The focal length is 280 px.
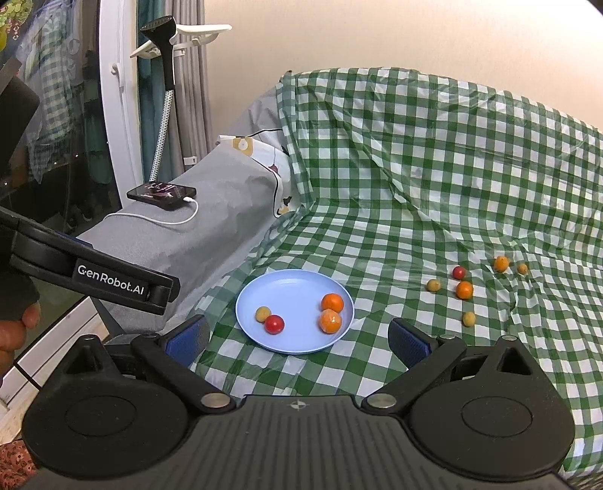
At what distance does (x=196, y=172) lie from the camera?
0.609m

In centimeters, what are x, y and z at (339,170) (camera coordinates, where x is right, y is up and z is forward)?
(11.4, 23.1, 77.5)

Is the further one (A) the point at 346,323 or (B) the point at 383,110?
(B) the point at 383,110

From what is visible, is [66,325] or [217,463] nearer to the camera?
[217,463]

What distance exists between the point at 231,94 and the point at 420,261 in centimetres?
96.4

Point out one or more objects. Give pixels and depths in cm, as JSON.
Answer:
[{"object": "small yellow fruit", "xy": [262, 314], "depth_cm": 45.0}, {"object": "black phone", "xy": [162, 195], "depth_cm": 48.7}, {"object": "garment steamer pole", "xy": [164, 105], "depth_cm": 74.6}, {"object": "light blue plate", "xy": [286, 280], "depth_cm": 53.6}]

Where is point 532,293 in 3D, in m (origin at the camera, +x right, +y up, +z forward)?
(0.528, -0.094, 0.473)

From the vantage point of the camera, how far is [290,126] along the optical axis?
2.435 ft

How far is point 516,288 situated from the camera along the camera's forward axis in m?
0.494

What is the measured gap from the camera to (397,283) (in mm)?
548

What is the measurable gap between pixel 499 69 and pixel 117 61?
1394 mm

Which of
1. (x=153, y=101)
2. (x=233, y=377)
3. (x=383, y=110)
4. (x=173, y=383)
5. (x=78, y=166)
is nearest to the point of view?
(x=173, y=383)

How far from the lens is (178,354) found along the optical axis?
93 millimetres

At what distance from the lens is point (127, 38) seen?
2.352ft

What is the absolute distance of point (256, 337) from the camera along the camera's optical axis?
1.394 feet

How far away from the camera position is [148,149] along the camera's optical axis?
93.1cm

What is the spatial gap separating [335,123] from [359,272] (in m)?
0.438

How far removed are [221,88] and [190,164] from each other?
39.0 cm
